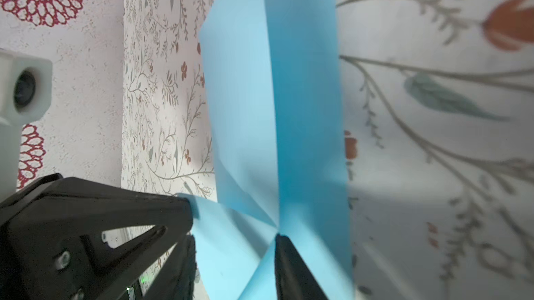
For alignment with the paper at (288, 203), how should the TCP move across and up or down in its own frame? (in centimetres) Use a full sentence. In the plane at right angles to the fingers, the tool must move to align with the paper at (288, 203) by 2.8 cm to the right and 0.0 cm up.
Along the line the hand is pointing, how far ahead of the fingertips does the paper at (288, 203) lie? (in centimetres) Use a full sentence. Along where the gripper points, the separation between its tips and the paper at (288, 203) is 2.2 cm.
